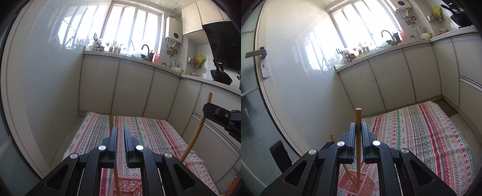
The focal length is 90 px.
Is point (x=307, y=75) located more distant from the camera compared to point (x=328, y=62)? no
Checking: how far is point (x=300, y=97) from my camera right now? 21.4 inches, roughly.
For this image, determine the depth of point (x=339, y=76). Roughly 43.3 inches from the viewpoint.
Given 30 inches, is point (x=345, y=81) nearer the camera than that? no
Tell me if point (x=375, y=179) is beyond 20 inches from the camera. no
